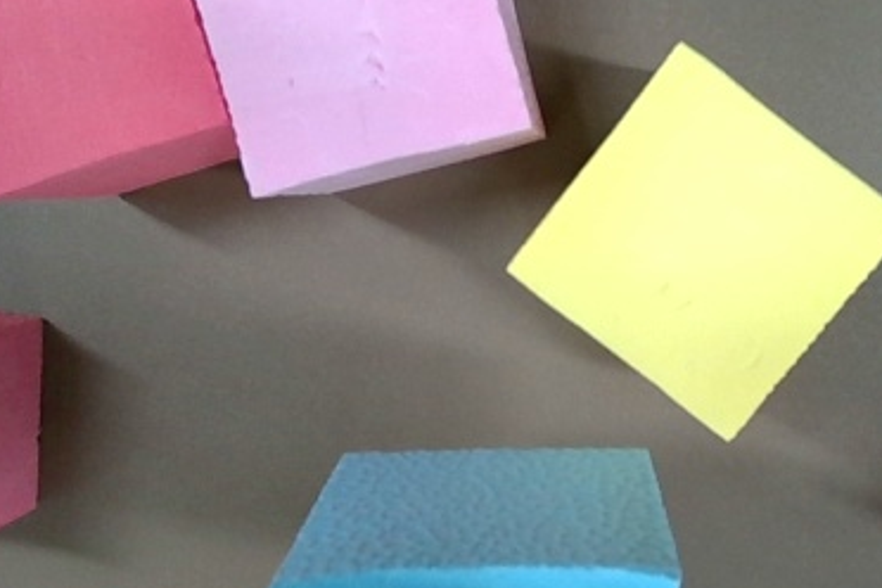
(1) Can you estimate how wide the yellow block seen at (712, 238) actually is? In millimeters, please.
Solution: Roughly 59 mm.
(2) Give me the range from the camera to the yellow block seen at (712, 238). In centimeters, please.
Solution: About 19.3 cm.
